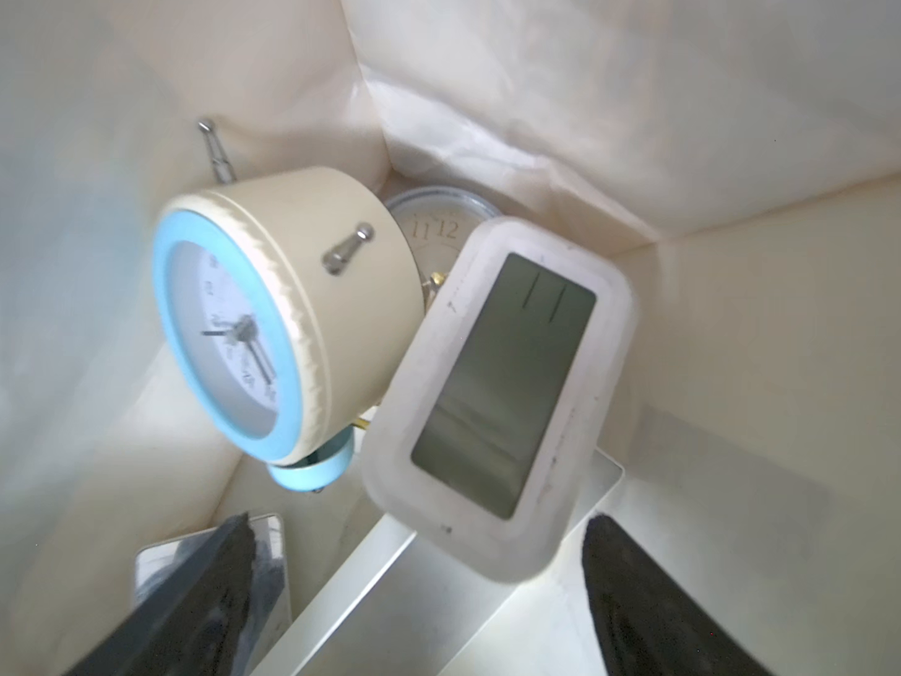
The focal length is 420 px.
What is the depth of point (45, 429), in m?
0.126
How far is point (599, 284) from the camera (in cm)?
12.1
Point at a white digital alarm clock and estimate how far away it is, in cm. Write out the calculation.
Pixel: (482, 436)
Edge pixels: (435, 543), (579, 247)
Apparent size = √((579 − 435)² + (543 − 247)²) = 329 px
Physical size ≈ 8.6 cm
Distance = focal length × physical size ÷ apparent size = 420 × 8.6 ÷ 329 = 11.0 cm
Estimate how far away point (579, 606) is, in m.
0.142
